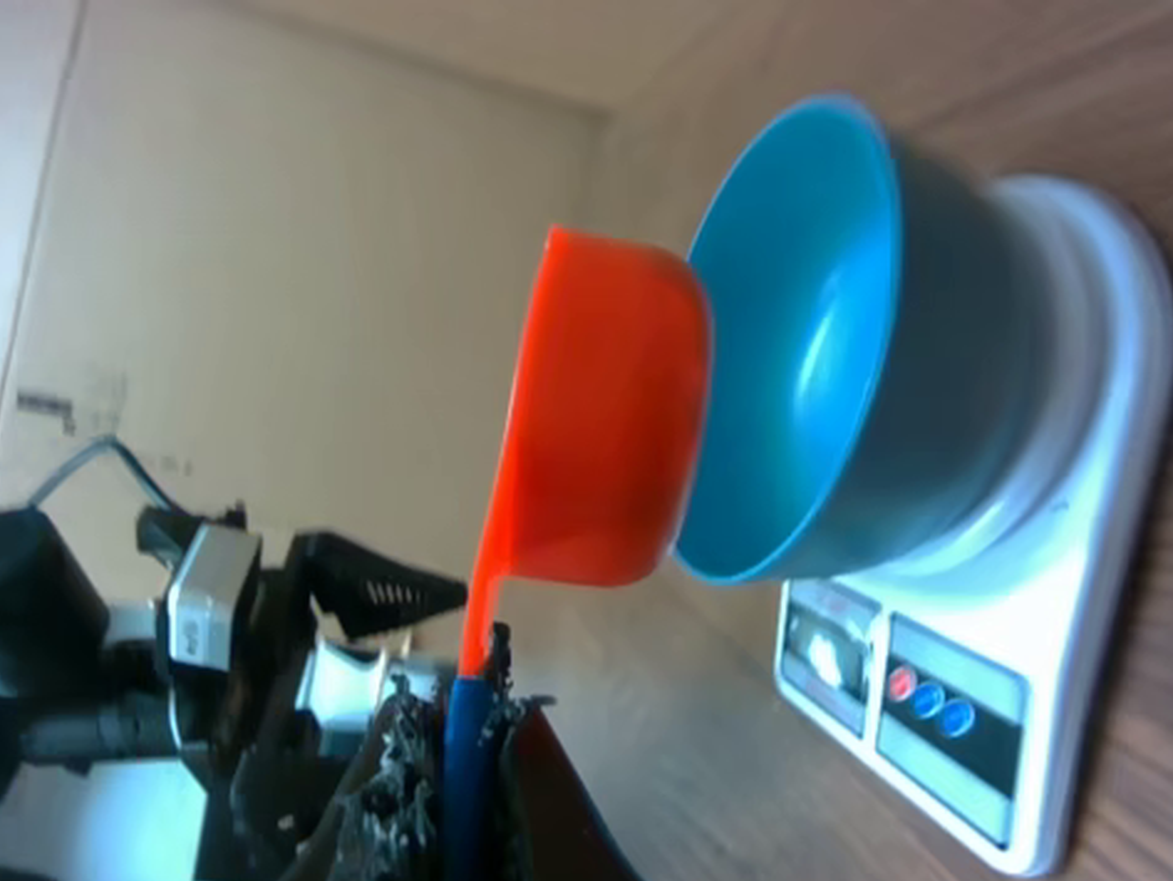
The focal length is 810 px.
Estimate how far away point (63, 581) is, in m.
0.342
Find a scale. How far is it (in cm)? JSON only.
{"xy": [943, 646], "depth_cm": 27.3}
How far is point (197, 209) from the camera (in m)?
0.993
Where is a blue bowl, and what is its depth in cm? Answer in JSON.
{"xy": [854, 256], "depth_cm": 32.2}
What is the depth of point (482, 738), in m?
0.078
